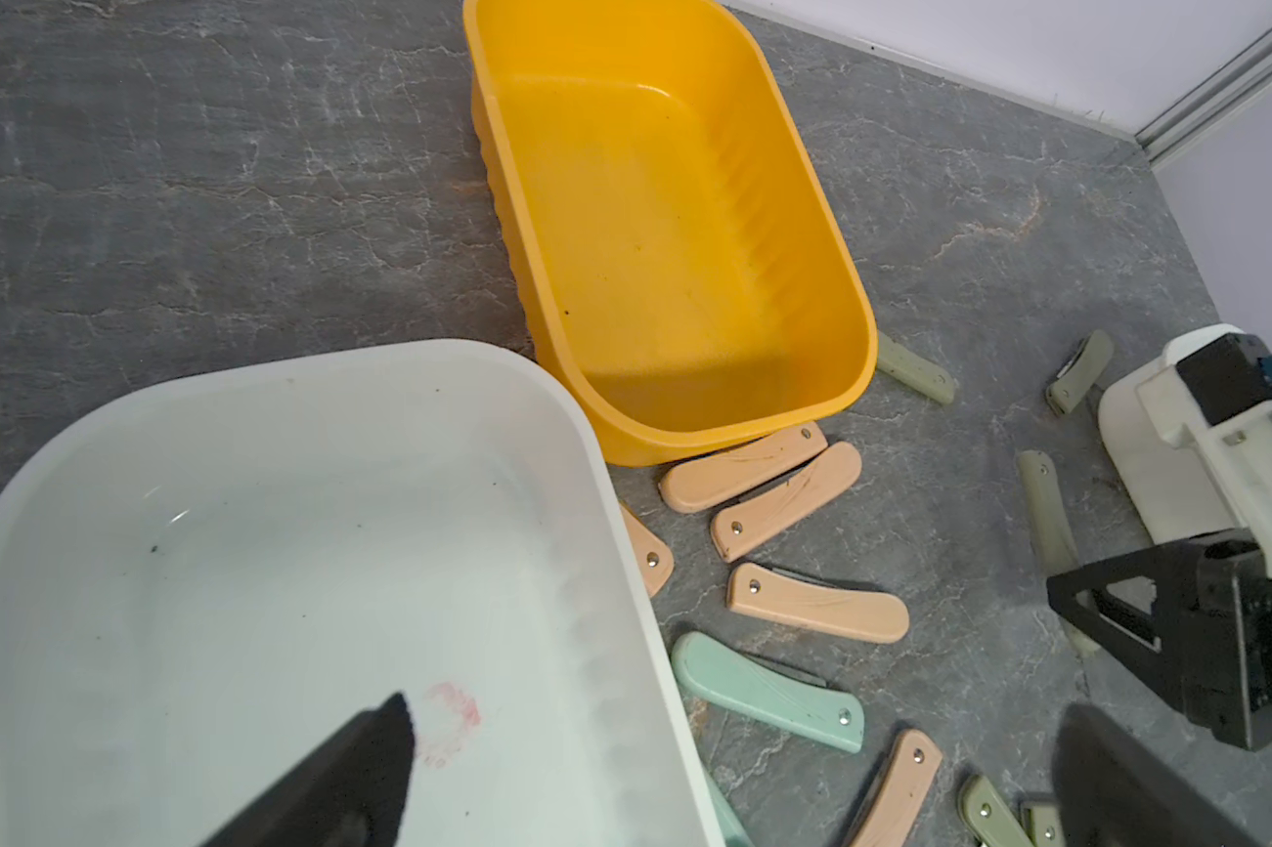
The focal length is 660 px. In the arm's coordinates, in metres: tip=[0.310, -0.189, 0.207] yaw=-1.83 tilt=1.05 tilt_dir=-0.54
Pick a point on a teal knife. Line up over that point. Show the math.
Teal knife: at (719, 673)
Going straight down, the gripper lands at: (485, 762)
Gap right in the picture ≈ 0.092 m
Gap up in the picture ≈ 0.033 m
Picture right, in the arm's axes = (cos(yaw), sin(yaw)) = (cos(-1.83), sin(-1.83)) = (-0.256, -0.967)
Picture up, in the arm's axes = (-sin(yaw), cos(yaw)) = (0.967, -0.256)
Move = gap right × picture right + gap up × picture up = 0.092 × (-0.256, -0.967) + 0.033 × (0.967, -0.256) = (0.008, -0.097) m
Goal = tip + move = (0.310, -0.189) + (0.008, -0.097) = (0.318, -0.286) m
Distance to move = √(0.008² + (-0.097)²) = 0.097 m
Lined up before the move (within 0.02 m)? 0.097 ≥ 0.02, so no
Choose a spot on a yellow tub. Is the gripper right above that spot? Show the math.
Yellow tub: at (693, 299)
Going straight down, the gripper lands at: (485, 762)
Gap right in the picture ≈ 0.076 m
Gap up in the picture ≈ 0.212 m
Picture right, in the arm's axes = (cos(yaw), sin(yaw)) = (cos(-1.83), sin(-1.83)) = (-0.256, -0.967)
Picture up, in the arm's axes = (-sin(yaw), cos(yaw)) = (0.967, -0.256)
Move = gap right × picture right + gap up × picture up = 0.076 × (-0.256, -0.967) + 0.212 × (0.967, -0.256) = (0.186, -0.128) m
Goal = tip + move = (0.310, -0.189) + (0.186, -0.128) = (0.496, -0.317) m
Distance to move = √(0.186² + (-0.128)²) = 0.226 m
Lined up (within 0.02 m)? 0.226 ≥ 0.02, so no
